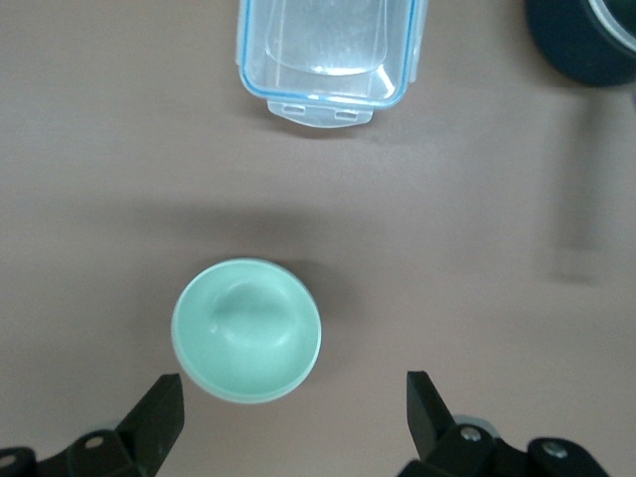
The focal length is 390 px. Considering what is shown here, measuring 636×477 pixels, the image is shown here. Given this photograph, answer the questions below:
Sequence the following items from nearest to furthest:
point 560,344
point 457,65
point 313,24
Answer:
1. point 313,24
2. point 457,65
3. point 560,344

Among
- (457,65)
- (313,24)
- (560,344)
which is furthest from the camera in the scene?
(560,344)

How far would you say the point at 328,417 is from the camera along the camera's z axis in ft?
1.314

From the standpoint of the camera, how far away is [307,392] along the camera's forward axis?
1.305 ft

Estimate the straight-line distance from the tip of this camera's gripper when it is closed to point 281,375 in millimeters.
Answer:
222

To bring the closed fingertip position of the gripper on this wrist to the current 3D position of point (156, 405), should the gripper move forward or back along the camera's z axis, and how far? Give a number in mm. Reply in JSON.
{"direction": "back", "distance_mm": 39}

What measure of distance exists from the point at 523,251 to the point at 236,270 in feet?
0.917

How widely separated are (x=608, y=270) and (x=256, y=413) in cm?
38.2

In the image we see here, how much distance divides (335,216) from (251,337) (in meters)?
0.148

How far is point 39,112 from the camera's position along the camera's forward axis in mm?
364

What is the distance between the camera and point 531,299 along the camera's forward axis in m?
0.379

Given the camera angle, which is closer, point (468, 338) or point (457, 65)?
point (457, 65)

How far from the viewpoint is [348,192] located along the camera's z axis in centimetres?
36.9

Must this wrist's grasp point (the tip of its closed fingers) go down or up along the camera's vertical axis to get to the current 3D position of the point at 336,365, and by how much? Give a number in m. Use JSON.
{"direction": "down", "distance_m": 0.068}

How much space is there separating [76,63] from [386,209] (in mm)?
323

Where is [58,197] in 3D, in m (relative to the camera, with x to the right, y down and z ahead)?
(-0.258, -0.042, 0.375)

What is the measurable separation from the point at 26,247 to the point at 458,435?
0.436m

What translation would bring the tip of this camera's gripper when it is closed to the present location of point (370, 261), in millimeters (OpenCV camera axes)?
(59, -38, 214)

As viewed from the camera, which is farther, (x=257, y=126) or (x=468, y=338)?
(x=468, y=338)

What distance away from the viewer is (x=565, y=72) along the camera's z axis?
34.3cm

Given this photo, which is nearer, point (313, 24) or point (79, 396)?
point (313, 24)

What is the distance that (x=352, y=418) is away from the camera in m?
0.400

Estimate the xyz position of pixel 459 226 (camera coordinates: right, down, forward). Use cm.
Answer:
(13.4, -1.4, 37.1)

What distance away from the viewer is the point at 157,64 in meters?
0.356

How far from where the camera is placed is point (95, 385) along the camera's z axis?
40.0 cm

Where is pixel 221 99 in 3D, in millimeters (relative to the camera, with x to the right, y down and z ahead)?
(-93, -132, 359)

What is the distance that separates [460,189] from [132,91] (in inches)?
12.76
